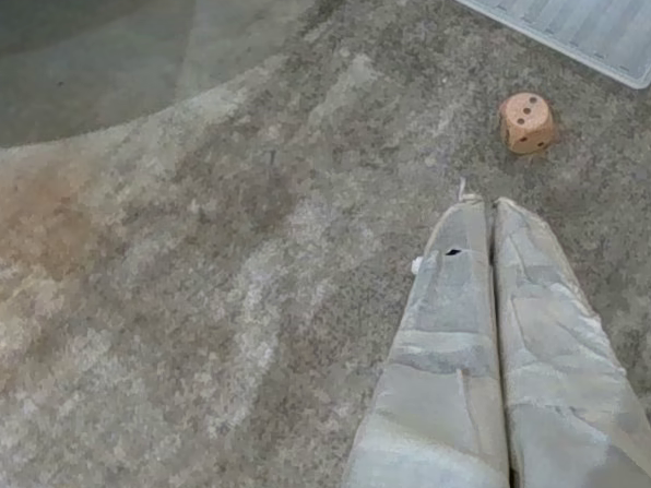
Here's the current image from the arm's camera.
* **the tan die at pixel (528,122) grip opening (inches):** 2
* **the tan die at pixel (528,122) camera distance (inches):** 29
